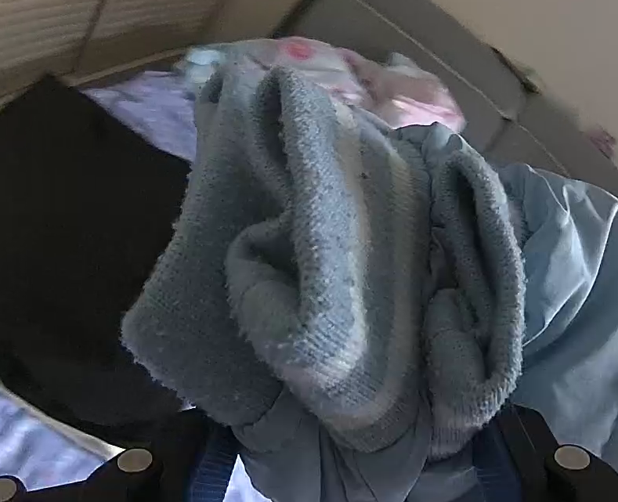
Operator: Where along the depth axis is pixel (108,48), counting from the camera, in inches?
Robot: 63.3 in
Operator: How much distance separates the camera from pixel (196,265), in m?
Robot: 0.085 m
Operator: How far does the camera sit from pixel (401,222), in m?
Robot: 0.094 m
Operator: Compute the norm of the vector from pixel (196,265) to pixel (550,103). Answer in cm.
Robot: 212.2 cm
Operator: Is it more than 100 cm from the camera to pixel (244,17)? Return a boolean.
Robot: True
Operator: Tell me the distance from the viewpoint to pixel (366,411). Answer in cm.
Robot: 8.1 cm
